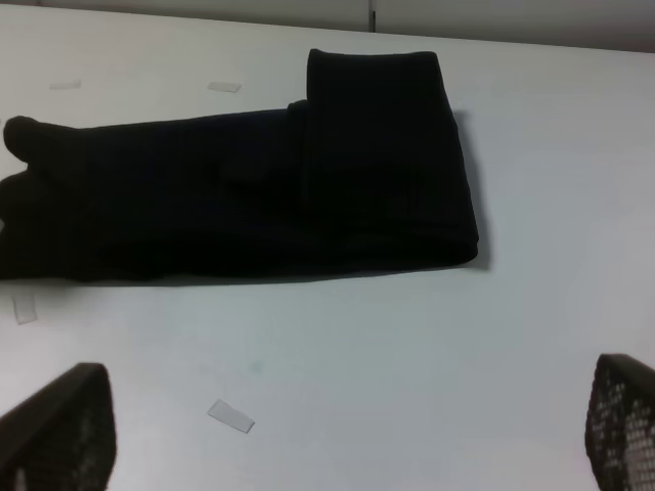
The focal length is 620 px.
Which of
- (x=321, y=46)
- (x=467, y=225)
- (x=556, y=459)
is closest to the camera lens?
(x=556, y=459)

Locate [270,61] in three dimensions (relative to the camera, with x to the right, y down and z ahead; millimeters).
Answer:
(-61, -192, 650)

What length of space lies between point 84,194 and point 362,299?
0.769 ft

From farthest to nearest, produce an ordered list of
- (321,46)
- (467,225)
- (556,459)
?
(321,46)
(467,225)
(556,459)

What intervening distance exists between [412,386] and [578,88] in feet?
1.18

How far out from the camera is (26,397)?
41.5 cm

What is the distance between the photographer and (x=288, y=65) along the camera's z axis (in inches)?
25.32

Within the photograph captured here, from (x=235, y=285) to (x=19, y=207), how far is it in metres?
0.19

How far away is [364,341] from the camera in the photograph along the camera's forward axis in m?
0.43

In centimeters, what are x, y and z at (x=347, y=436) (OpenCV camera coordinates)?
(1.1, 11.8, 38.7)

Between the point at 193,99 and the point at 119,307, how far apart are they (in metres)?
0.24

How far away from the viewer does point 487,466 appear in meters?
0.37

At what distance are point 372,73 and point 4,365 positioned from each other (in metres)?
0.36

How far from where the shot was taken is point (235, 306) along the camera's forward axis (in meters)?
0.45

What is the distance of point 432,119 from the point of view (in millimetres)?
507

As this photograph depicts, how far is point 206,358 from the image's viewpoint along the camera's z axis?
426 mm

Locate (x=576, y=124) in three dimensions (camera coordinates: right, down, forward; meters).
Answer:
(0.223, -0.110, 0.569)

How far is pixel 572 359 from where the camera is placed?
1.364 feet

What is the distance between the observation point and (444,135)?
1.635 ft

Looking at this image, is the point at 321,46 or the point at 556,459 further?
the point at 321,46

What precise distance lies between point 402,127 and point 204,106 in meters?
0.21

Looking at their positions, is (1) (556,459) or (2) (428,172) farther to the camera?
(2) (428,172)
